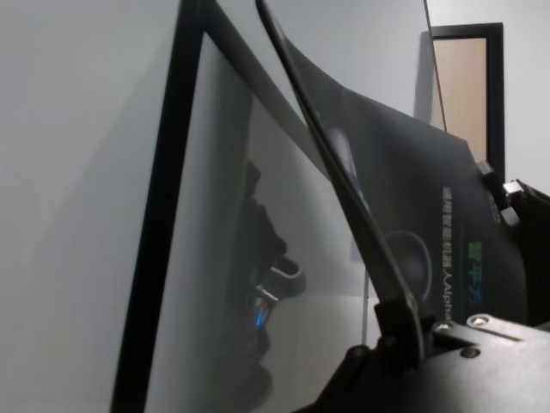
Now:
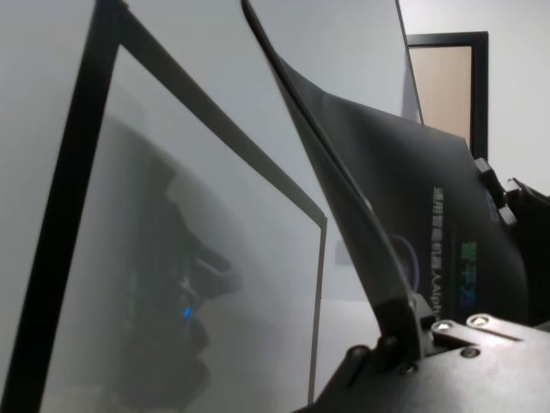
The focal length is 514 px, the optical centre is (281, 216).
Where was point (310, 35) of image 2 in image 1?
[351, 27]
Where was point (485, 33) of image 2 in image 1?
[500, 24]
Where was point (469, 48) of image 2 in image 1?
[484, 40]
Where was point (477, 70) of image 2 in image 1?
[493, 62]
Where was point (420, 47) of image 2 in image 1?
[435, 39]
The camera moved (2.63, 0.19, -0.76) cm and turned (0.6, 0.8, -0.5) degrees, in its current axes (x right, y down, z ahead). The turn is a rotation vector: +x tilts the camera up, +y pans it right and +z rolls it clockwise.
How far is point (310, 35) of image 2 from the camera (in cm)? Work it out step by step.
Same point in image 1: (351, 27)
Lens distortion: small
Corrected for the turn = (351, 27) rotated by (-0.6, -0.8, 0.5) degrees = (345, 34)
Disparity in x = 345 - 310 = 35 px
Pixels from centre = 345 - 281 = 64 px
Depth = (focal length · move right - pixels from centre · move ahead) / disparity = (514 · 2.63 - 64 · (-0.76)) / 35 = (1351.82 - (-48.64)) / 35 = 1400.46 / 35 = 40.0 cm
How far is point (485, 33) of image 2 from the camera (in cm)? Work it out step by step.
Same point in image 1: (500, 24)
Lens distortion: small
Corrected for the turn = (500, 24) rotated by (-0.6, -0.8, 0.5) degrees = (492, 33)
Disparity in x = 492 - 485 = 7 px, too small to triangulate
Estimated depth ≈ 181.2 cm
